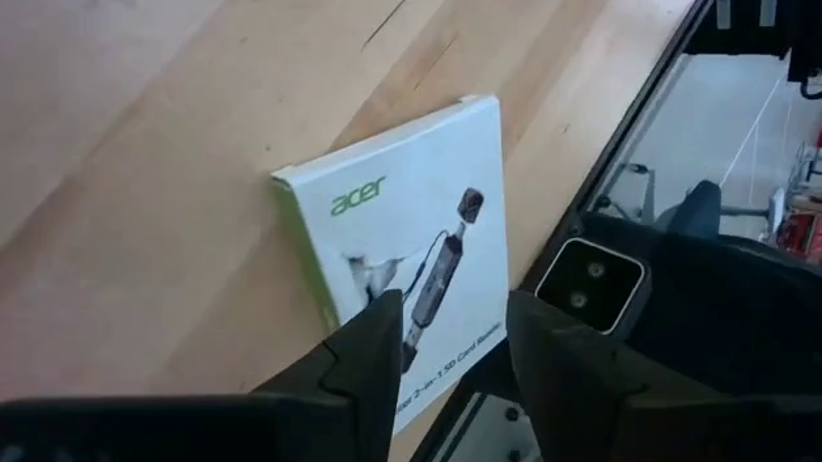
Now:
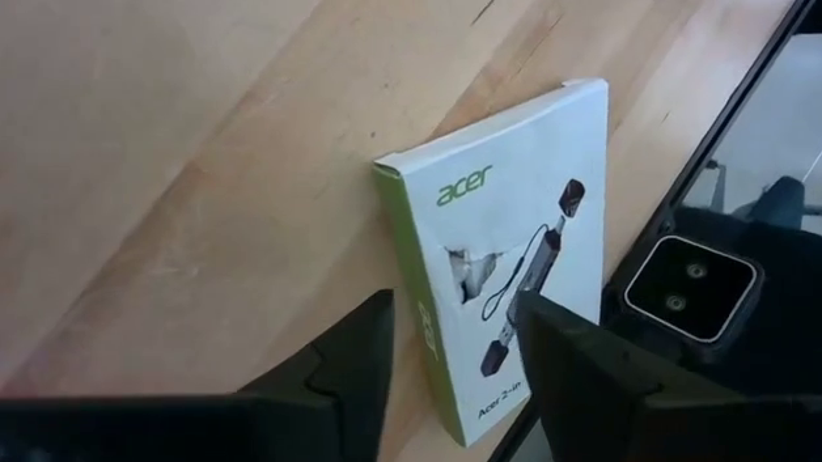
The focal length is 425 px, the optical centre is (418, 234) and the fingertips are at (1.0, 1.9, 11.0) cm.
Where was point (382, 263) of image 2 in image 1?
[284, 270]
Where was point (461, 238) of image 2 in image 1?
[359, 245]
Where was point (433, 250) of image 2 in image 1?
[331, 257]
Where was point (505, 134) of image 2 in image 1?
[397, 147]
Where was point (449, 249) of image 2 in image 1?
[348, 256]
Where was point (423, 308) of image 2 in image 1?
[327, 312]
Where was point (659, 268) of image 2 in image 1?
[564, 268]
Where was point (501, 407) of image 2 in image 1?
[416, 405]
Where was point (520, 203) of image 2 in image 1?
[416, 212]
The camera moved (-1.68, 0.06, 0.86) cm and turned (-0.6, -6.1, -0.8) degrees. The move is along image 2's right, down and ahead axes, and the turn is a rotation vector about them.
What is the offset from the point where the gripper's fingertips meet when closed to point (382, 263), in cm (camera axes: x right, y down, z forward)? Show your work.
Same point in image 1: (284, 270)
Lens distortion: small
Corrected for the turn = (284, 270) rotated by (0.6, 6.1, 0.8) degrees = (332, 263)
Parallax in x = 332 - 382 = -50 px
Pixels from centre = 332 - 418 = -86 px
Depth = (focal length * move right - pixels from centre * move ahead) / parallax = (425 * (-1.68) - (-86) * 0.86) / (-50) = (-714 - (-73.96)) / (-50) = -640.04 / (-50) = 12.8 cm
Right of the camera = (x - centre x) * depth / focal length = (382 - 418) * 12.8 / 425 = -1.1 cm
Down from the camera = (y - centre y) * depth / focal length = (263 - 234) * 12.8 / 425 = 0.9 cm
Offset = (right, down, depth) - fingertips = (-1.1, 0.9, 12.8) - (1.0, 1.9, 11.0) = (-2.1, -1.0, 1.8) cm
Would closing now pinch that exact spot? no
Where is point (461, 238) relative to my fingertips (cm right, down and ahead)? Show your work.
Same point in image 1: (359, 245)
Lens distortion: small
Corrected for the turn = (359, 245) rotated by (0.6, 6.1, 0.8) degrees = (405, 240)
Parallax in x = 405 - 461 = -56 px
Pixels from centre = 405 - 418 = -13 px
Depth = (focal length * move right - pixels from centre * move ahead) / parallax = (425 * (-1.68) - (-13) * 0.86) / (-56) = (-714 - (-11.18)) / (-56) = -702.82 / (-56) = 12.6 cm
Right of the camera = (x - centre x) * depth / focal length = (461 - 418) * 12.6 / 425 = 1.3 cm
Down from the camera = (y - centre y) * depth / focal length = (238 - 234) * 12.6 / 425 = 0.1 cm
Offset = (right, down, depth) - fingertips = (1.3, 0.1, 12.6) - (1.0, 1.9, 11.0) = (0.3, -1.8, 1.6) cm
Would closing now pinch that exact spot? no
